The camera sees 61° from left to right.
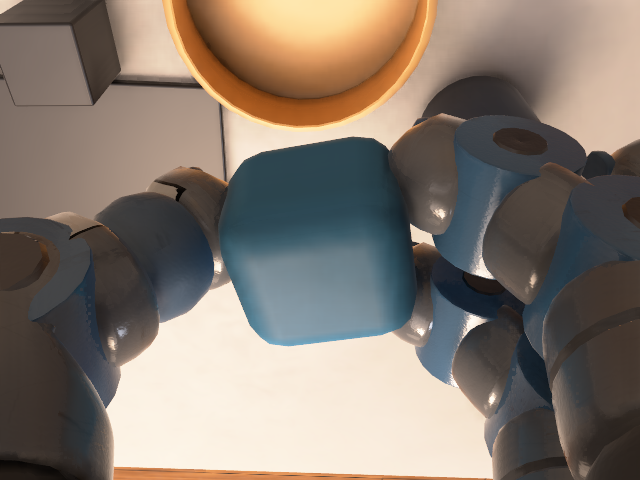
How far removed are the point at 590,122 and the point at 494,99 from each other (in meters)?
0.107

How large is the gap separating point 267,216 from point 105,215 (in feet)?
0.093

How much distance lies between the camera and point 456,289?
10.6 centimetres

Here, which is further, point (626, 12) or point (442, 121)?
point (626, 12)

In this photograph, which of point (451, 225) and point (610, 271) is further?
point (451, 225)

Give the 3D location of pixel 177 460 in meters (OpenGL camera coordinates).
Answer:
(-0.181, -0.280, -0.692)

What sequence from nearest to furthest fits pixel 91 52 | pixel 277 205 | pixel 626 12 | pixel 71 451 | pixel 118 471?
pixel 71 451
pixel 277 205
pixel 91 52
pixel 626 12
pixel 118 471

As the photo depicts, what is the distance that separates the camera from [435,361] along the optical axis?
113mm

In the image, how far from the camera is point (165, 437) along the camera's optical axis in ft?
2.166

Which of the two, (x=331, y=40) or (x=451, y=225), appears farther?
(x=331, y=40)

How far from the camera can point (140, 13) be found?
35.9 cm

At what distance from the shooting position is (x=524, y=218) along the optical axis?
0.080 meters

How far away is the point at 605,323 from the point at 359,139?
0.056 metres

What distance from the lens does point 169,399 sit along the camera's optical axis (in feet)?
2.015

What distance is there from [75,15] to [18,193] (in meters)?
0.181

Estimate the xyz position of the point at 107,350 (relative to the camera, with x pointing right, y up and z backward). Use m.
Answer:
(-0.033, -0.017, -0.085)

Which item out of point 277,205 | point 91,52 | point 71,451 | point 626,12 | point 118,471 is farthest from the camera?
point 118,471

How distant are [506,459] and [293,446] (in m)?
0.630

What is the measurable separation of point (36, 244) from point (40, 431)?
3.0 centimetres

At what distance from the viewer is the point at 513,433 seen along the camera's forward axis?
0.087 m

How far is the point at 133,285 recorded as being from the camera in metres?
0.084

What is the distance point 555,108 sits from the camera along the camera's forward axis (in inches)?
15.74

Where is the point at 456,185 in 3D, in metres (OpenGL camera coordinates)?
(0.023, 0.009, -0.090)
